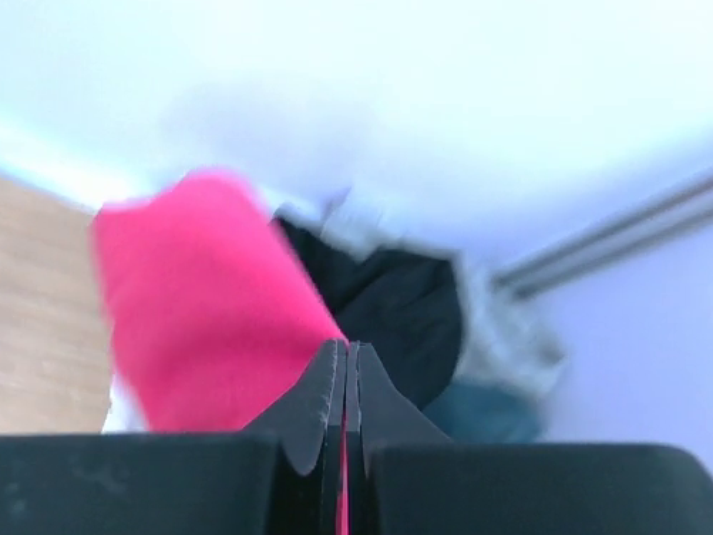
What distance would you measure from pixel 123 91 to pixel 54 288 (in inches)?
7.69

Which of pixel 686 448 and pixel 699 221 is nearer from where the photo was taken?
pixel 686 448

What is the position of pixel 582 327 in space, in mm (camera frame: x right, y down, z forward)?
(209, 56, 512)

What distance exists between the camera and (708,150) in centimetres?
40.6

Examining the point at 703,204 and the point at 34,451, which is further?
the point at 703,204

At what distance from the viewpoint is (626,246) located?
1.607ft

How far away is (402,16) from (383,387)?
0.973ft

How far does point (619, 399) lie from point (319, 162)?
31.6cm

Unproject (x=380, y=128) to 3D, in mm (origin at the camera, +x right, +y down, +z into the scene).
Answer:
(19, -106, 429)

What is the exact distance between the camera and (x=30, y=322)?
0.483 metres

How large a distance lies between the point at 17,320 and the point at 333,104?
330mm

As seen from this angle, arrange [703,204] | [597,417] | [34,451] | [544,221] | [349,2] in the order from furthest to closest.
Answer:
[544,221] > [597,417] > [703,204] > [349,2] > [34,451]

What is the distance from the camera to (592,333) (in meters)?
0.499

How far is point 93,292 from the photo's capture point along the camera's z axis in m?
0.519

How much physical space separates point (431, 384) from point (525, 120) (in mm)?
247

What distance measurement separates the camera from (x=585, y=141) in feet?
1.359

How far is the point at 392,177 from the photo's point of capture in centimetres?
47.9

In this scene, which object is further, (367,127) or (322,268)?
(322,268)

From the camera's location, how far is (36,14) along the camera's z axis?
0.377 meters

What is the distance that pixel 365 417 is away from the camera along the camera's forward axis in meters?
0.090

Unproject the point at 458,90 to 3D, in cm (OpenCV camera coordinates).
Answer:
(7.1, -12.2, 38.8)

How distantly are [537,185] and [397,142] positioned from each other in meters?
0.124

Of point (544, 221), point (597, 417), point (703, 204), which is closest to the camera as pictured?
point (703, 204)
